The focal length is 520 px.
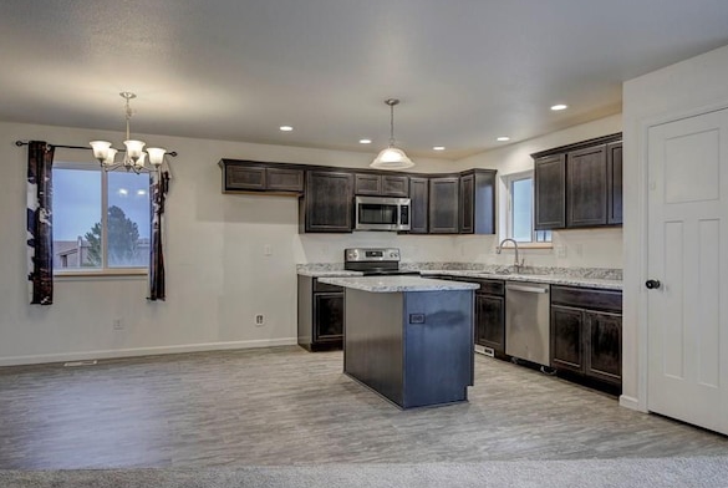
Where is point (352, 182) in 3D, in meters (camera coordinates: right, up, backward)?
(-0.14, 0.76, -6.37)

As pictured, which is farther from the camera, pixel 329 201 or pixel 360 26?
pixel 329 201

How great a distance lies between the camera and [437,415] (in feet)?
11.9

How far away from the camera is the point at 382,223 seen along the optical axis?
652cm

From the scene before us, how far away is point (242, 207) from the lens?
6153 mm

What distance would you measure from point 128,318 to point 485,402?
154 inches

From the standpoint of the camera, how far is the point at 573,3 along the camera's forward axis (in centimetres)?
265

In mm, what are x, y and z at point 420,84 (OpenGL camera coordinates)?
(427, 1215, -3936)

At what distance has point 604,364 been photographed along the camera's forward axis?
411 centimetres

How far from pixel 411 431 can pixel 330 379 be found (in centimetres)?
145

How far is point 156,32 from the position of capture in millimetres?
3009

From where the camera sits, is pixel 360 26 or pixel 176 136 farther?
pixel 176 136

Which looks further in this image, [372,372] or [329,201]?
[329,201]

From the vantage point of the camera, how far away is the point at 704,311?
3.28 meters

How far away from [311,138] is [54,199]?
9.22 ft

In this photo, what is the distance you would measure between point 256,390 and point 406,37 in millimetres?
2933

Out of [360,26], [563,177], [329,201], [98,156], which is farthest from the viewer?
[329,201]

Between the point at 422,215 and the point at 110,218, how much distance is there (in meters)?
3.72

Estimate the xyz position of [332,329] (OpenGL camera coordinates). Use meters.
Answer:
(-0.36, -0.98, -5.89)

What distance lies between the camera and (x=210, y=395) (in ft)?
13.5

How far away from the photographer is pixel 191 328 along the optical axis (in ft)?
19.3

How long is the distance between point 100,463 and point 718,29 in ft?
13.8

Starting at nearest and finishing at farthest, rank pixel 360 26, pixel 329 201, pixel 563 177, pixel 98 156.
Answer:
1. pixel 360 26
2. pixel 98 156
3. pixel 563 177
4. pixel 329 201
